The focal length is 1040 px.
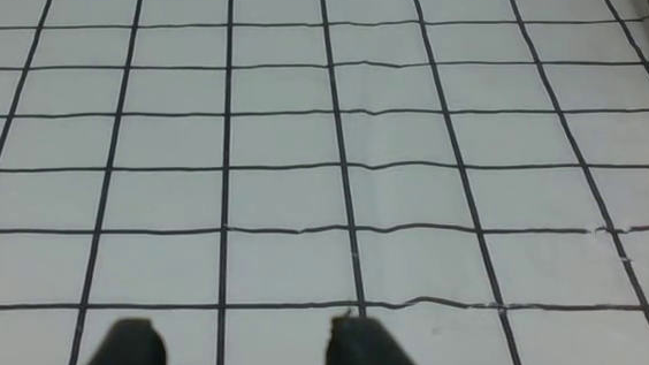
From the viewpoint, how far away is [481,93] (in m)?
0.465

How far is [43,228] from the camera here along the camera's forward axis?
14.68 inches

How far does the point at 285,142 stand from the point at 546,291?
121 mm

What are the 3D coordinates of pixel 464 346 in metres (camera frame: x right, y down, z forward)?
(0.044, 0.052, 0.343)

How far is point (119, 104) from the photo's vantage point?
1.444 feet

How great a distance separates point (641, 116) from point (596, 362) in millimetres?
156

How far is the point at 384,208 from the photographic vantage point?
0.396 metres

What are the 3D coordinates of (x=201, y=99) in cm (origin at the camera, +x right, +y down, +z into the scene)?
(-5.3, -3.6, 44.6)

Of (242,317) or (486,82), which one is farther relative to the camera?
(486,82)

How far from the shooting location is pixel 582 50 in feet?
1.646

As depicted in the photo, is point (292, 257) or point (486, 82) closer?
point (292, 257)

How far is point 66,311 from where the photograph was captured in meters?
0.342

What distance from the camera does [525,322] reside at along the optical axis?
351mm

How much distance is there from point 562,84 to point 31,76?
0.778 feet

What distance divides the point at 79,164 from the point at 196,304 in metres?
0.090

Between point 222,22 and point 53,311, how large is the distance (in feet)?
0.673

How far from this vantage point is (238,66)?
47.0 cm

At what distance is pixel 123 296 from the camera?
35.1cm

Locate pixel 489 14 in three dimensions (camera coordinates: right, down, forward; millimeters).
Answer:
(82, -84, 525)

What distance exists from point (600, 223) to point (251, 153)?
0.135 metres
